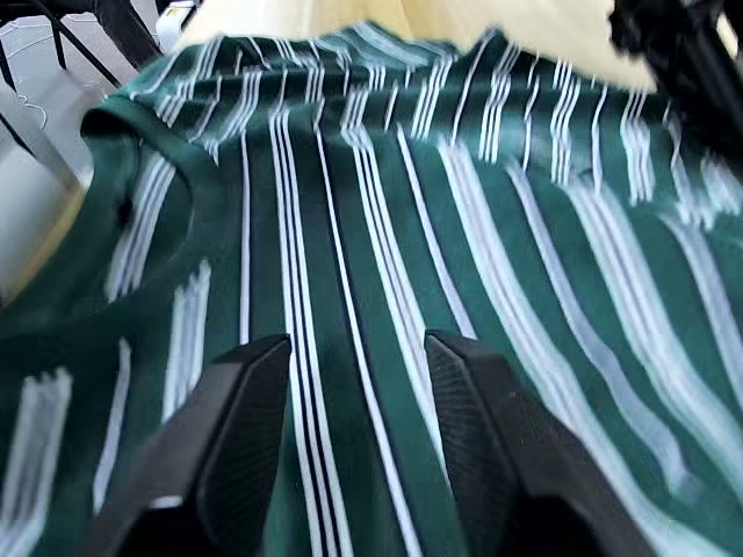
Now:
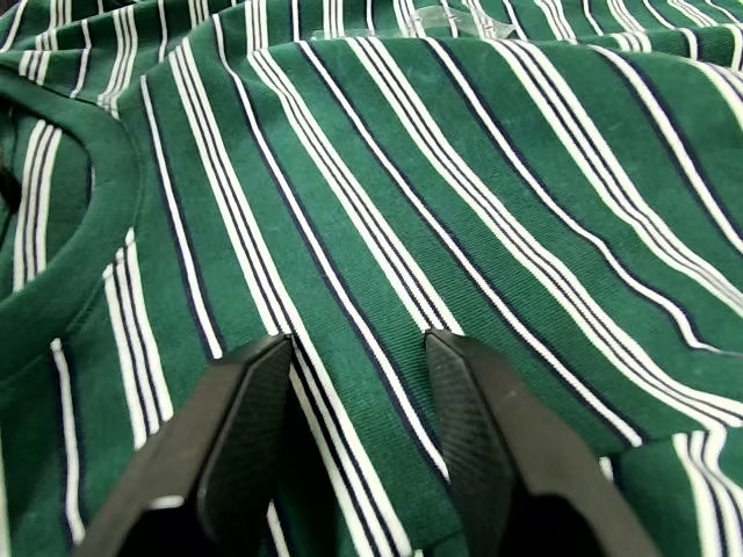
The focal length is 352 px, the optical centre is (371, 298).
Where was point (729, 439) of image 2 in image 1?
out of view
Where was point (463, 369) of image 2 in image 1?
on the gripper
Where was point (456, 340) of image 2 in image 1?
on the gripper
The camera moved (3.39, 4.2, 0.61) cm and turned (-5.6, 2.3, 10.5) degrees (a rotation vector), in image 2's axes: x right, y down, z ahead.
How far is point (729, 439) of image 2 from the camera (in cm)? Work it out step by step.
Same point in image 1: out of view, so can't triangulate
Depth by eye ≈ 8.0 cm
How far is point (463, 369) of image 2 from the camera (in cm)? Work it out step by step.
Same point in image 1: it moves with the camera, so can't triangulate
Depth by eye ≈ 7.2 cm
